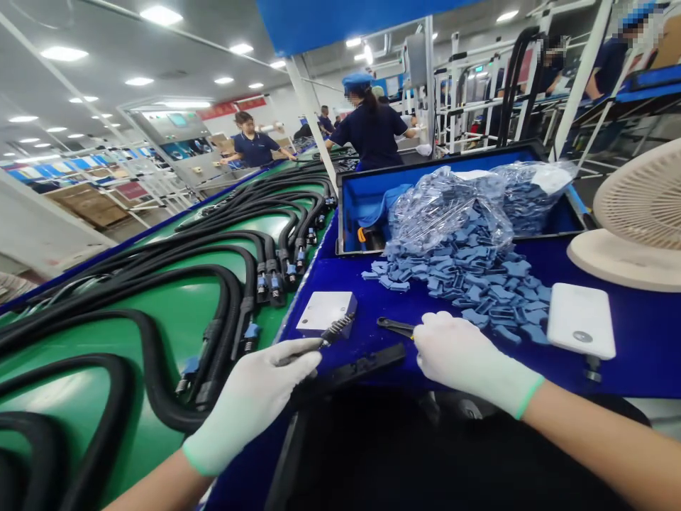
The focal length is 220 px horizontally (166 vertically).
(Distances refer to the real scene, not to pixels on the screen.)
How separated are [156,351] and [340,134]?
197.1 cm

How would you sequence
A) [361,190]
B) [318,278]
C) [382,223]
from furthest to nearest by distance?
[361,190]
[382,223]
[318,278]

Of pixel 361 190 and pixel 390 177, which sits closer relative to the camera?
pixel 390 177

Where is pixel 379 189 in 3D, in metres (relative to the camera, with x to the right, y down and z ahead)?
(0.155, -0.343, 0.864)

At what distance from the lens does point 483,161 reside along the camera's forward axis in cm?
69.4

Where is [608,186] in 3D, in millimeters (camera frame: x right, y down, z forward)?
(399, -136, 294)

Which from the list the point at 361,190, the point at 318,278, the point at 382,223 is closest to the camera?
the point at 318,278

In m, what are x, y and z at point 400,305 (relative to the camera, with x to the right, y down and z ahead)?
(0.125, 0.138, 0.455)

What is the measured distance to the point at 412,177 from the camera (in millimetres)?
777

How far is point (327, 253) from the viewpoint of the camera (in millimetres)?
754

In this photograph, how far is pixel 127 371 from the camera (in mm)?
585

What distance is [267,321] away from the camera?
0.59 m

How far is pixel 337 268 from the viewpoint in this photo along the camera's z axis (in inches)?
24.18

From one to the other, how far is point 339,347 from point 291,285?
303 millimetres

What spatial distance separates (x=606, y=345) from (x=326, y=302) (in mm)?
435

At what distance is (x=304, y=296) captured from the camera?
57.6cm

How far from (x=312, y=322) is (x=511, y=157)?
2.845 feet

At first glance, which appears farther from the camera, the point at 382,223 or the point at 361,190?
the point at 361,190

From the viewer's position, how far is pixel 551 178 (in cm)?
47.7

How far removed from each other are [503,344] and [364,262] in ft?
1.19

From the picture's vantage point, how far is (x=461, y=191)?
0.49 meters

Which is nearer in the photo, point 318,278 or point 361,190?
point 318,278

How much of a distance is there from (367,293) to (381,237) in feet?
1.12
